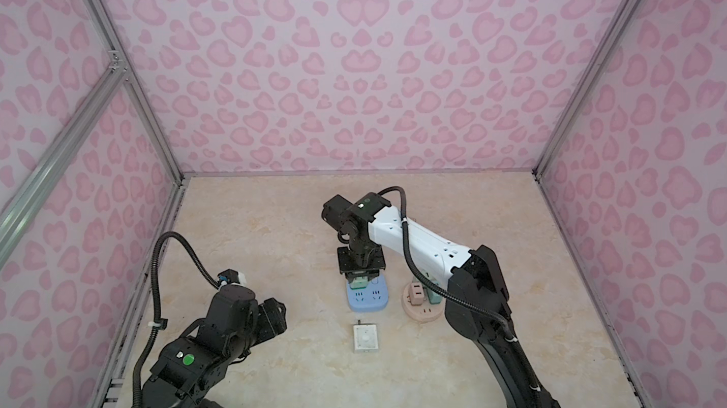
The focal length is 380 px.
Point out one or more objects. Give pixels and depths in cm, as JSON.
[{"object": "white square plug adapter", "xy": [365, 336], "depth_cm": 86.2}, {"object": "diagonal aluminium frame bar", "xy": [83, 117], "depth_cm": 79.6}]
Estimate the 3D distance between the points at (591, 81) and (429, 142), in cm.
44.0
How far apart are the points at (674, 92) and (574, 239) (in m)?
0.465
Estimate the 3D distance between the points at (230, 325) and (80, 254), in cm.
47.8
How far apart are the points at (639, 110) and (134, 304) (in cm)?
131.7
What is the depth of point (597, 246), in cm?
102.3
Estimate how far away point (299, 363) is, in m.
0.855
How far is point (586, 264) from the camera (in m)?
1.055
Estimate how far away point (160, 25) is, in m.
0.901
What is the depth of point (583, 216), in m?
1.072
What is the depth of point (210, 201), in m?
1.179
